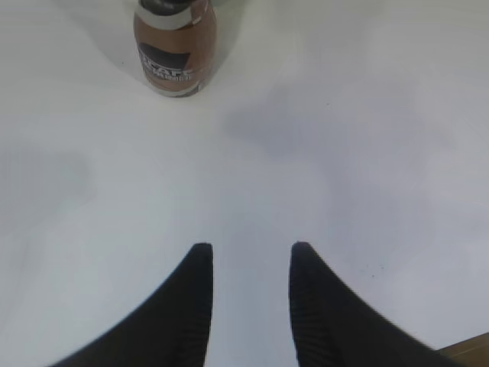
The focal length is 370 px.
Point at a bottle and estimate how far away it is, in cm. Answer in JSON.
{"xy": [173, 30], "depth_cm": 23.0}
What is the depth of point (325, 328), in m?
0.08
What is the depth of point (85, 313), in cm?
29.8
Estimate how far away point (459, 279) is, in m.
0.35
